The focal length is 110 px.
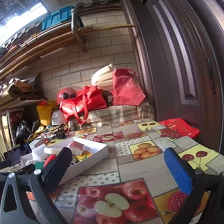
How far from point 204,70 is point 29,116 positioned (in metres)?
1.663

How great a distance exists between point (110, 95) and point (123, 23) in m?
1.075

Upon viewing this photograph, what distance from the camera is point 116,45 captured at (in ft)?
3.910

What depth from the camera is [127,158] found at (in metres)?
0.339

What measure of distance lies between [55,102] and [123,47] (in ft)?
3.446

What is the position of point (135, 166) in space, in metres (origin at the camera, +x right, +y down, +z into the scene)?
(0.067, 0.157, 0.287)

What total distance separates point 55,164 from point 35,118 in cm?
142.3

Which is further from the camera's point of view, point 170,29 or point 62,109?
point 62,109

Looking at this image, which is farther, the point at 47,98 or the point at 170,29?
the point at 47,98

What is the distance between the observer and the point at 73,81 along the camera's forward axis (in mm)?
1237

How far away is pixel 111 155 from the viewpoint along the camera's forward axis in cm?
38.4

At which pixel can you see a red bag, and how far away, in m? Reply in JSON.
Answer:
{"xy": [180, 128], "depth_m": 0.686}

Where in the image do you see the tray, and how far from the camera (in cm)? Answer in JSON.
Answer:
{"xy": [90, 155], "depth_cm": 34.2}

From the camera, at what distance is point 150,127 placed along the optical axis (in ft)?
1.961

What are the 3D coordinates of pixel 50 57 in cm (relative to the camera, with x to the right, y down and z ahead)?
(-84.7, -74.3, 119.9)

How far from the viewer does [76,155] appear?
1.117 ft

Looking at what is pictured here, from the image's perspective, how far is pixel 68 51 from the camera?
3.924 ft

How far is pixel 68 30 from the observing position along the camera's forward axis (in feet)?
2.559

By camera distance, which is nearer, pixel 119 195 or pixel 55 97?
pixel 119 195
